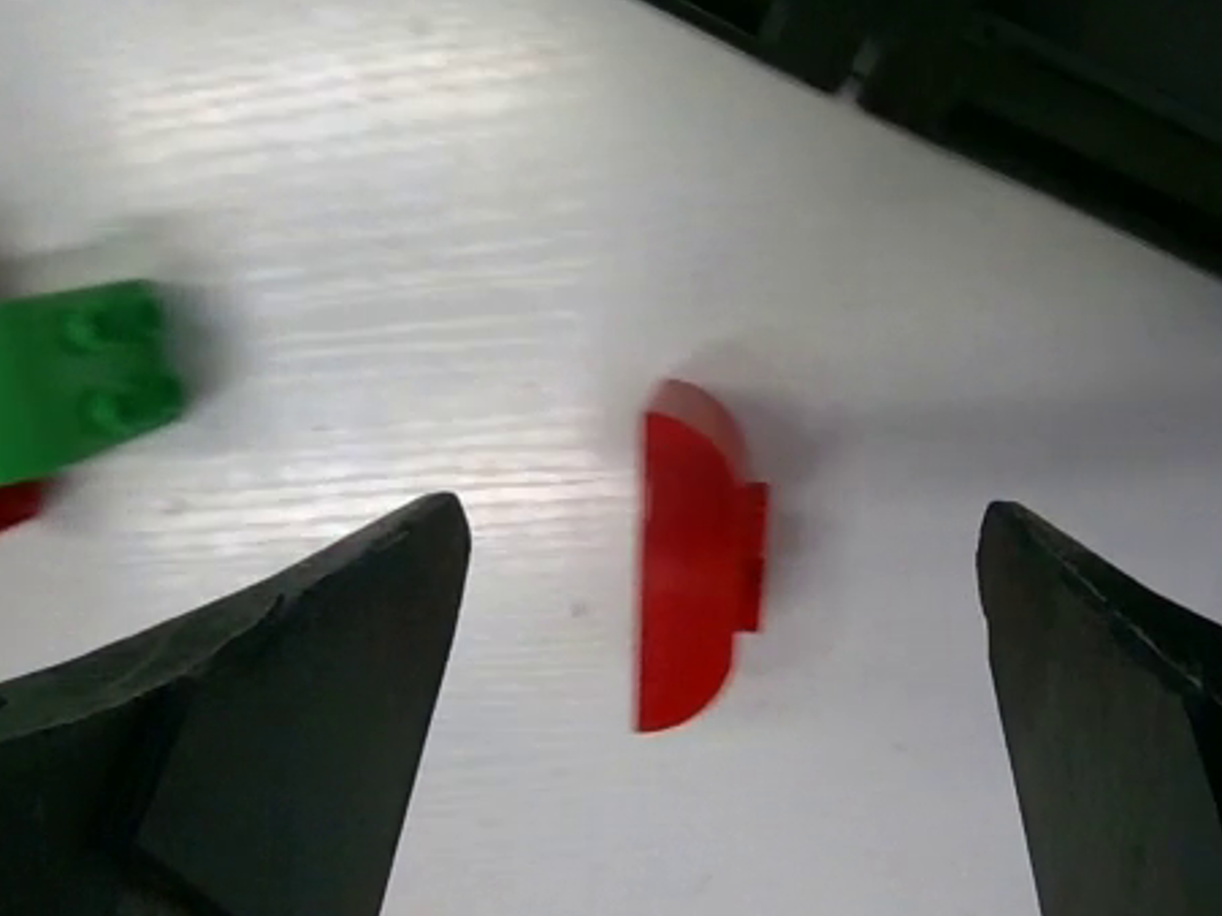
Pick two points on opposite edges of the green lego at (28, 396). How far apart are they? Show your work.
Physical span: about 3.3 cm
Edge pixels: (9, 301), (44, 474)
Apparent span = sqrt((44 - 9)^2 + (474 - 301)^2) = 177 px
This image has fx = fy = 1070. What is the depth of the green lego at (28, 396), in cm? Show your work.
Depth = focal length * physical span / apparent span = 1070 * 3.3 / 177 = 19.9 cm
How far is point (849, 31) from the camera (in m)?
0.165
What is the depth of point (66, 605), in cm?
23.7
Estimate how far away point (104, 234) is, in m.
0.219
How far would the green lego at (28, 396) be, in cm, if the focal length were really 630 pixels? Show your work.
Depth = focal length * physical span / apparent span = 630 * 3.3 / 177 = 11.7 cm
